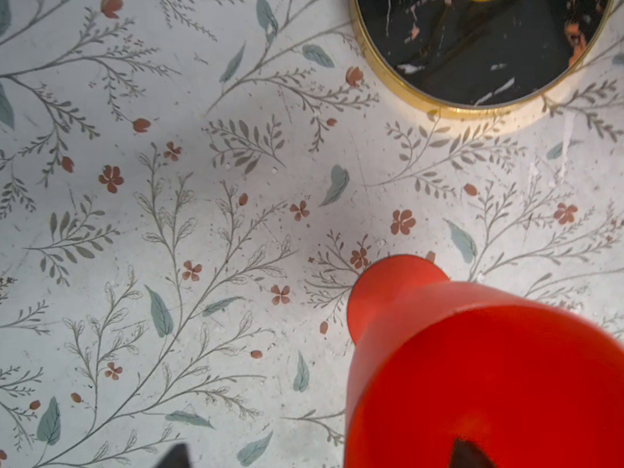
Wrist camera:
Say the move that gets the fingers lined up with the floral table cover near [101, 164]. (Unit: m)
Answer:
0.145 m to the left; 0.017 m up
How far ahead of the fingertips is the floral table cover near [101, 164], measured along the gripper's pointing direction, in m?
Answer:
roughly 0.195 m
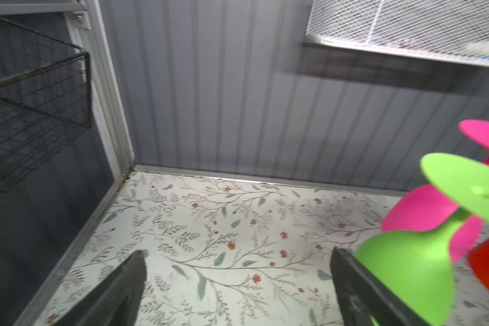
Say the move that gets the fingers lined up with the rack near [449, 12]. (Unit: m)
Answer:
0.319 m to the right; 0.117 m up
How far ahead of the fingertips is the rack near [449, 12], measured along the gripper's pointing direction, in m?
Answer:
roughly 0.289 m
